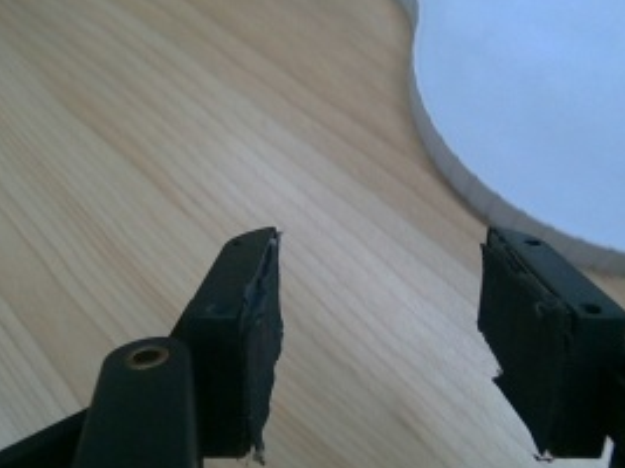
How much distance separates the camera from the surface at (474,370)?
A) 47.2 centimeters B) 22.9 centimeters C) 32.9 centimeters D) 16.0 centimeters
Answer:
D
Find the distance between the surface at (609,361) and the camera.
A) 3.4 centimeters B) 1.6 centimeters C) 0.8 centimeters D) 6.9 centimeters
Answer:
D
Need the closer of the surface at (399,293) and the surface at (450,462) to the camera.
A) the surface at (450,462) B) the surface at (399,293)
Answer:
A
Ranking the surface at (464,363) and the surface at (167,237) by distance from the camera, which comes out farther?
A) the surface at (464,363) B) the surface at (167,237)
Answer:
B
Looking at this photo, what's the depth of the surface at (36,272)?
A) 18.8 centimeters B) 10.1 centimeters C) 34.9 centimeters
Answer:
A
